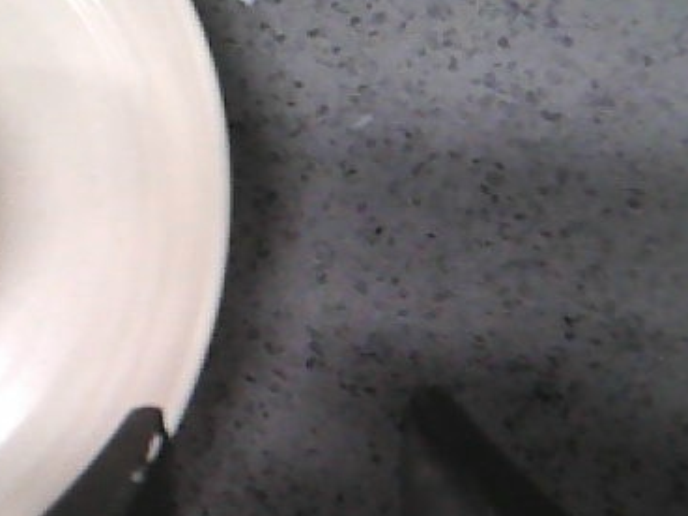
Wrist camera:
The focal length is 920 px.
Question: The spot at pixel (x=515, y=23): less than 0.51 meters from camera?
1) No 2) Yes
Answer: 2

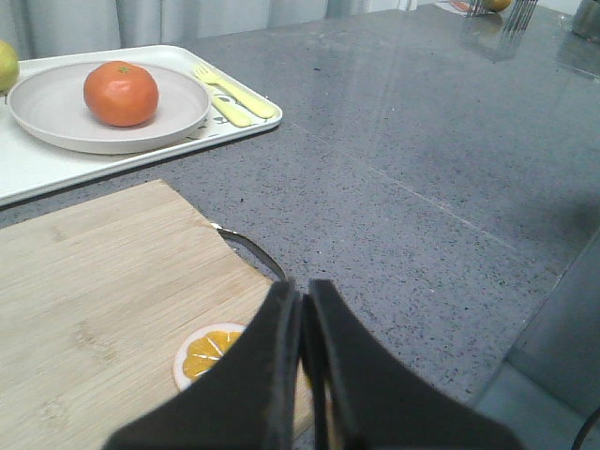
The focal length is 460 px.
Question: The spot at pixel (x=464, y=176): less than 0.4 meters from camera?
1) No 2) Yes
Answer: 1

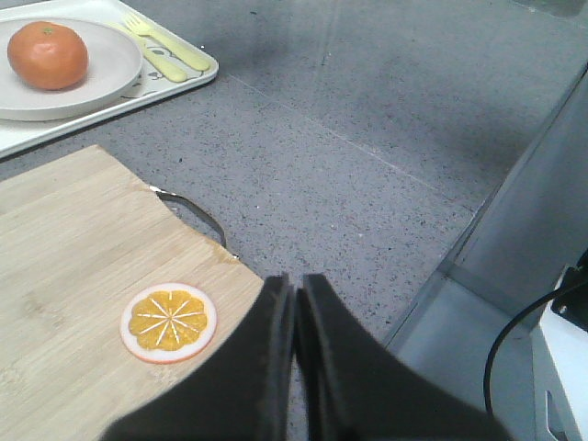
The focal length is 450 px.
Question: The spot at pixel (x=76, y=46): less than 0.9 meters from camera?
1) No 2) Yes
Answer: 2

